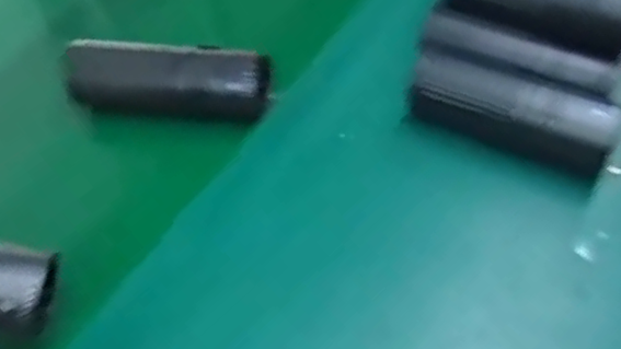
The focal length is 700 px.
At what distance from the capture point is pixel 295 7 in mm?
1380

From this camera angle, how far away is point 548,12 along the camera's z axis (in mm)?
548

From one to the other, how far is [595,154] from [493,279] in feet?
0.407

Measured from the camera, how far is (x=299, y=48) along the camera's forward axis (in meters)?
1.468

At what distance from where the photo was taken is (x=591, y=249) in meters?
0.485

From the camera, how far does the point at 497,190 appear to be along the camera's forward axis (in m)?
0.507

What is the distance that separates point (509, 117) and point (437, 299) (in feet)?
0.496

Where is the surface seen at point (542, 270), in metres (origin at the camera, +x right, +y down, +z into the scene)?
(0.166, 0.069, 0.479)

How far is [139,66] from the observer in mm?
597

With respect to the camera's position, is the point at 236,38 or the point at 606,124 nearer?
the point at 606,124

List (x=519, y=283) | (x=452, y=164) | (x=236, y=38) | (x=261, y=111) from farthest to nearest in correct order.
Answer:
1. (x=236, y=38)
2. (x=261, y=111)
3. (x=452, y=164)
4. (x=519, y=283)

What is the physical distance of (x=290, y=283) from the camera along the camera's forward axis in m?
0.506

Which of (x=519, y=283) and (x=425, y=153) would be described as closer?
(x=519, y=283)

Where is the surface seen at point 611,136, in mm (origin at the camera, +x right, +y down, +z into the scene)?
(223, -29, 499)

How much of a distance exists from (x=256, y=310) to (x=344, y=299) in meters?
0.065

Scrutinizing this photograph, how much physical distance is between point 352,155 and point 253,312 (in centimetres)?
14.2

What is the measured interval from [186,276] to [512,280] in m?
0.235

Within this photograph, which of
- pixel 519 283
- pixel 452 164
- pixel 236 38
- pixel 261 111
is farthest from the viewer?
pixel 236 38

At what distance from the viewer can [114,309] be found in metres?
0.507

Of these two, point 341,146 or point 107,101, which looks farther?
point 107,101

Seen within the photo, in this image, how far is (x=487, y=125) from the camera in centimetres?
53.0

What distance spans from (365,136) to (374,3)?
2.499 ft

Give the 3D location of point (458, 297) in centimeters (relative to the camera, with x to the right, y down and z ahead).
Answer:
(10.4, 8.6, 47.7)
